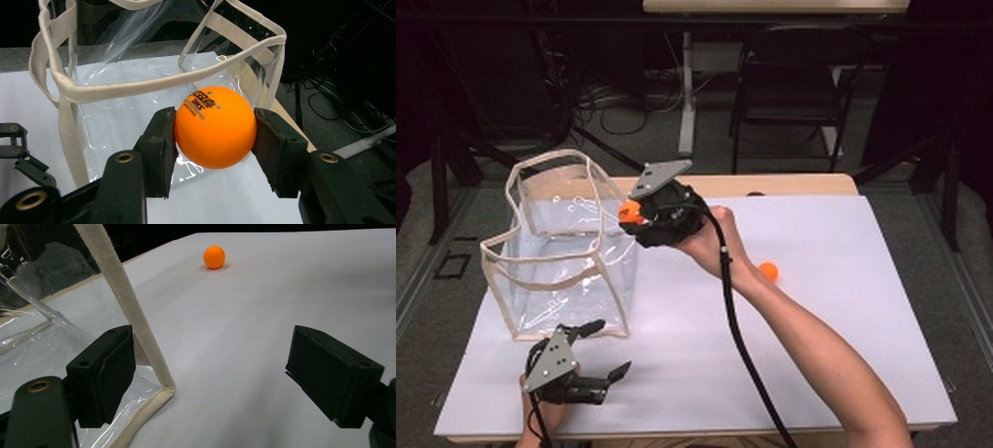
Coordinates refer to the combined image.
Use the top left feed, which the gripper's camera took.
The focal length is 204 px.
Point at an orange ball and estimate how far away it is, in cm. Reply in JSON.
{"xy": [214, 127], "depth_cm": 6.9}
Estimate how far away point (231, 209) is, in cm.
30.0
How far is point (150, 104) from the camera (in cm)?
37.9
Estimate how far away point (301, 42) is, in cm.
134.3
